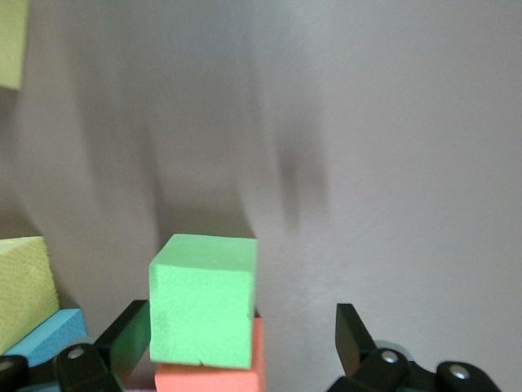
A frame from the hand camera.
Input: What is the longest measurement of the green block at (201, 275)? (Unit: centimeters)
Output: 7.9
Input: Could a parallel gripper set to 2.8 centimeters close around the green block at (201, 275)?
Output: No
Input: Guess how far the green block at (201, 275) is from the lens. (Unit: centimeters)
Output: 16.5
